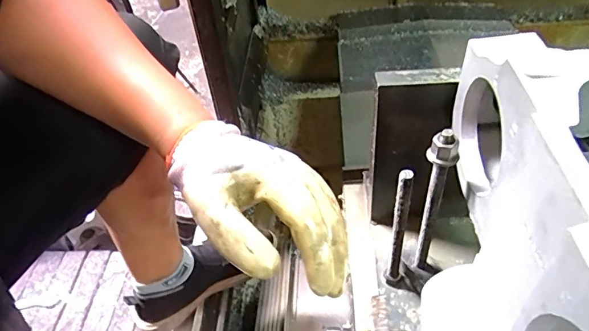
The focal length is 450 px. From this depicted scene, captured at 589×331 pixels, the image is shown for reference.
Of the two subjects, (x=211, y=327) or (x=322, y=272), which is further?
(x=211, y=327)

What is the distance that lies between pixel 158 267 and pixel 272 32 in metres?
1.116

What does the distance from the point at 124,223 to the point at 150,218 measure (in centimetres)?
3.5

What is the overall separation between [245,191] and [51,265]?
141.9cm

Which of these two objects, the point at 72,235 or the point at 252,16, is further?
the point at 72,235

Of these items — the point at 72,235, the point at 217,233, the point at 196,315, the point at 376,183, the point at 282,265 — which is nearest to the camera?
the point at 217,233

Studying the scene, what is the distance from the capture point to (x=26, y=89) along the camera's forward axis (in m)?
0.425

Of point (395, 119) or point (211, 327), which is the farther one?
point (211, 327)

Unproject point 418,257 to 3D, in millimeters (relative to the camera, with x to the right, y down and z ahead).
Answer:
(165, 123, 594)

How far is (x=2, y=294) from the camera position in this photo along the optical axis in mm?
473

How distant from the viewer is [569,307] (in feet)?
0.837

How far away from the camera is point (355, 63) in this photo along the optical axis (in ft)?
4.216

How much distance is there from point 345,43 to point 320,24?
0.311 meters

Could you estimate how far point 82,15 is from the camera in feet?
1.234

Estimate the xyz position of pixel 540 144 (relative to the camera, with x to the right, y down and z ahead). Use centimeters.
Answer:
(17.4, -1.5, 31.6)

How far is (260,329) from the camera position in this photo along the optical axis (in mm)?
951

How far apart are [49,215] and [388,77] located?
40.1 centimetres

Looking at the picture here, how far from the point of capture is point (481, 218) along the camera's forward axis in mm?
454

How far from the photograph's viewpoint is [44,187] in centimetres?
44.2

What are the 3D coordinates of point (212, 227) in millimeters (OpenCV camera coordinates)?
(-57, 44, 314)

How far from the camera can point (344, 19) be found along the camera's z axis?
149.8cm

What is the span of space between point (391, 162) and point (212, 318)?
1.544ft

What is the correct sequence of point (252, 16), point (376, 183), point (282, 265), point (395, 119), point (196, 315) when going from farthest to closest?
point (252, 16), point (282, 265), point (196, 315), point (376, 183), point (395, 119)
